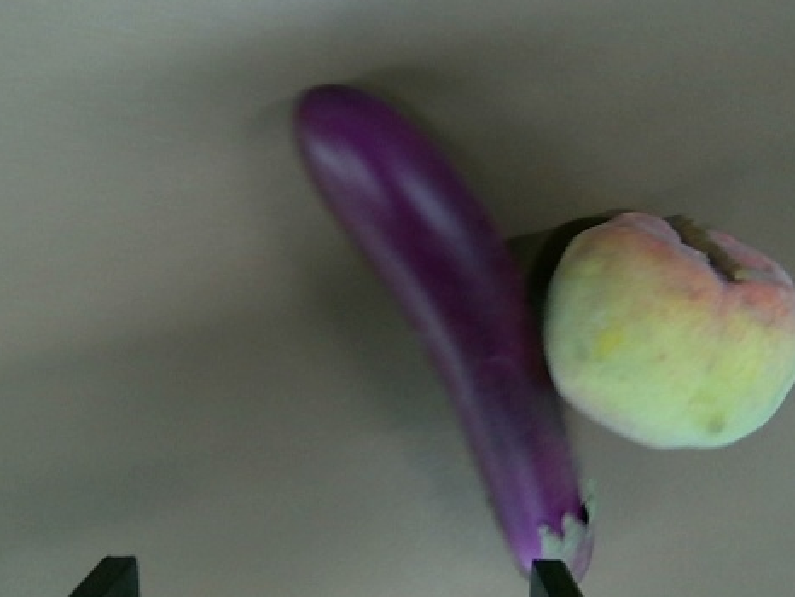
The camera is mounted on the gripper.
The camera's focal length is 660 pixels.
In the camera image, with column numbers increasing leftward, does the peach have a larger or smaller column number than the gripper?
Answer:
smaller
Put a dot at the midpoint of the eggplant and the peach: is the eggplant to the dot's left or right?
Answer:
left
